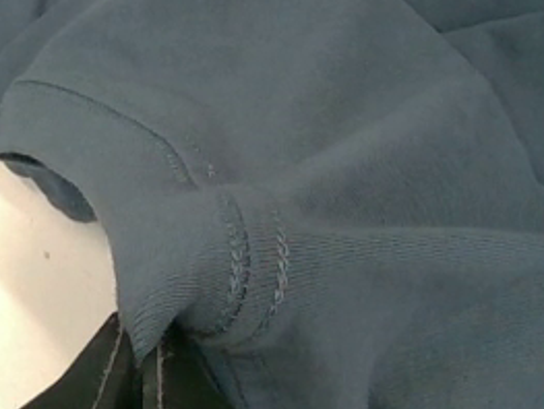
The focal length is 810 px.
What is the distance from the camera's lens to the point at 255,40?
264 millimetres

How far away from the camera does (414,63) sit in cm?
27.0

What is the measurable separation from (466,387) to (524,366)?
0.049 ft

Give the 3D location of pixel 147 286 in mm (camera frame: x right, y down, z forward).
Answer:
(-20, 13, 129)

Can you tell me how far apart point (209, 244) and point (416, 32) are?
6.39 inches

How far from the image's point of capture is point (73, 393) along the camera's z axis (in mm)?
99

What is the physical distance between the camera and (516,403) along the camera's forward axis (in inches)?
7.78

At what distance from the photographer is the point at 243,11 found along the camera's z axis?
0.878 ft

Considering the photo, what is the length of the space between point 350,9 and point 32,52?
132 mm

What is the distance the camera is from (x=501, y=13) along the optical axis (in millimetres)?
290

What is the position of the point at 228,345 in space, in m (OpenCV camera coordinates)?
(-0.008, 0.025, 0.143)

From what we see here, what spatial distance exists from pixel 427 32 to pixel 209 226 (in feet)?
0.531

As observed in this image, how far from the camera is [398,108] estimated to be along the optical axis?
25.5cm

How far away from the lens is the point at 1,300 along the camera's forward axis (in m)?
0.330

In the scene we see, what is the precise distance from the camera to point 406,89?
26.3 centimetres

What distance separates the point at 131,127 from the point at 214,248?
52mm

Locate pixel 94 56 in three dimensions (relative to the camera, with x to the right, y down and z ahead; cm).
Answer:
(-5.5, -4.6, 24.8)

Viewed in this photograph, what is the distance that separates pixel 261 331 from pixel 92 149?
59 mm
